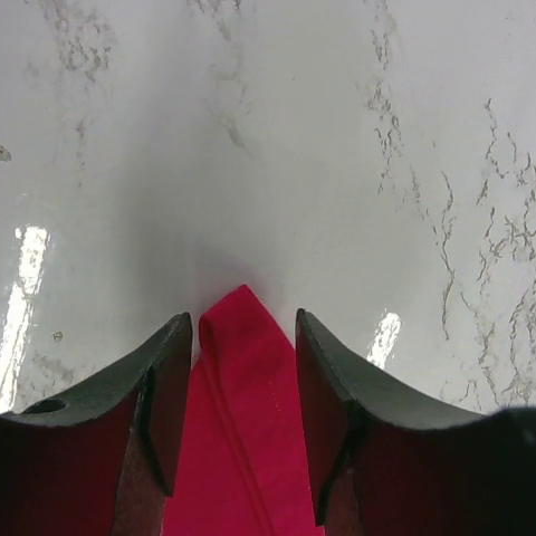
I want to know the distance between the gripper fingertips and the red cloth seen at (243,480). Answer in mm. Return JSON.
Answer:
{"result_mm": 68}
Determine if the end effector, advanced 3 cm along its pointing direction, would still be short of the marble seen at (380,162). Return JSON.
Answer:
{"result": true}
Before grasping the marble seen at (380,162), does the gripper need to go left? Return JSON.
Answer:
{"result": false}
